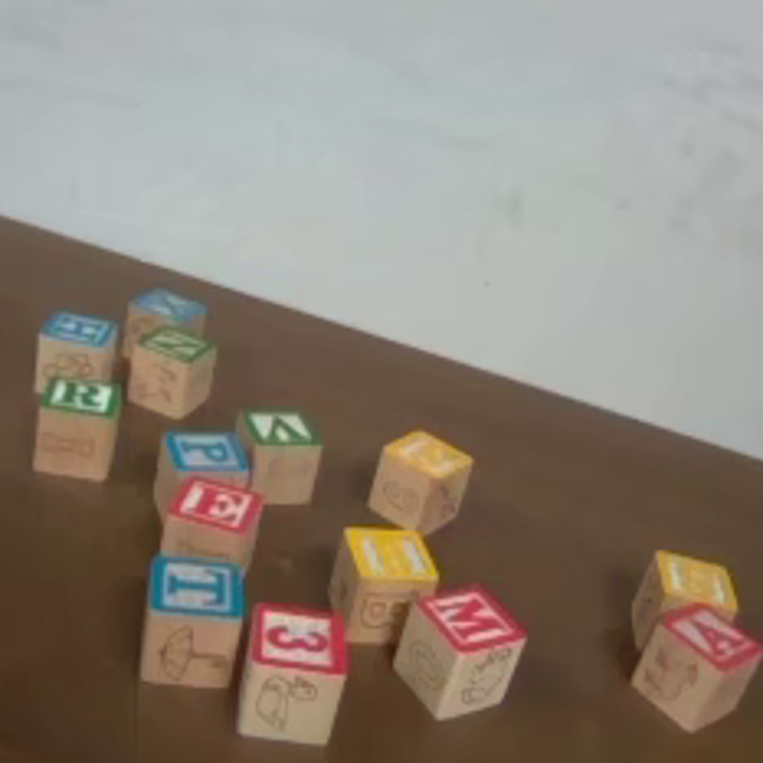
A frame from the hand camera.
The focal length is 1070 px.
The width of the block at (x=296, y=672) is 3.0 cm.
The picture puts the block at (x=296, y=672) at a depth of 32.8 cm.
